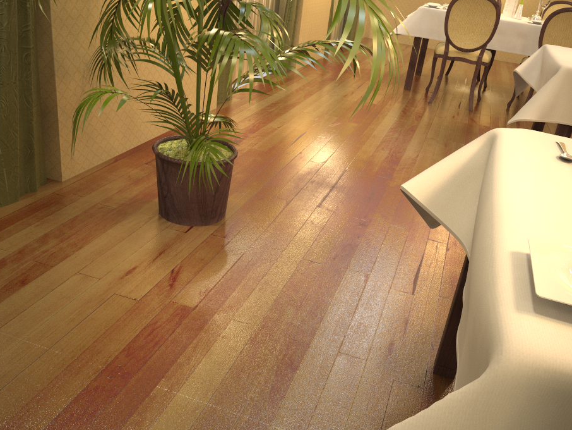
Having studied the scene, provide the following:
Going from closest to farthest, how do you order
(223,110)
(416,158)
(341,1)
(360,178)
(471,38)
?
(341,1), (360,178), (416,158), (223,110), (471,38)

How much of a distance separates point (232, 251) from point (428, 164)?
1.73 m

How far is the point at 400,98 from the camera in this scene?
16.5ft

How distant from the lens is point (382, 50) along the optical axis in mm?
1677

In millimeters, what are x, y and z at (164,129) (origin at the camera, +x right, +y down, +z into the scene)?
(-729, -513, 3384)

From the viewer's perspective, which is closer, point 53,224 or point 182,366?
point 182,366

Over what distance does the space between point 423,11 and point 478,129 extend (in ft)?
4.70

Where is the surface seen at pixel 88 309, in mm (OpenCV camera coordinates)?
(-618, 296, 1764)

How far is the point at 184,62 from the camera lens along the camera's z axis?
2.43 m

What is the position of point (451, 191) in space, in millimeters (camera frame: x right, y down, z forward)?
(400, -57, 1350)

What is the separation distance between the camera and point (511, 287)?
2.21 ft

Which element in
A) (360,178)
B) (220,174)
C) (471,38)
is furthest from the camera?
(471,38)

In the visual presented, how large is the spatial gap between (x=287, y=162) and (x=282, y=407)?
6.18ft

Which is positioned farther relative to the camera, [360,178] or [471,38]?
[471,38]

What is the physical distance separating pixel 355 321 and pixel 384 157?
5.93ft

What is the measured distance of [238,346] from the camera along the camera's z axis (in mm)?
1683

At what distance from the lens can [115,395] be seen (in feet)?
4.76

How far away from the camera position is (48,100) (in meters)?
2.45

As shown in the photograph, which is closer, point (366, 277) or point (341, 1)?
point (341, 1)

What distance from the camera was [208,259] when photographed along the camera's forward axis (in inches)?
83.4

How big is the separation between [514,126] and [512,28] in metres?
0.97

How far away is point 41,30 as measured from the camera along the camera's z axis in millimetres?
2327

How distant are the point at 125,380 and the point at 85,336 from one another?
231mm
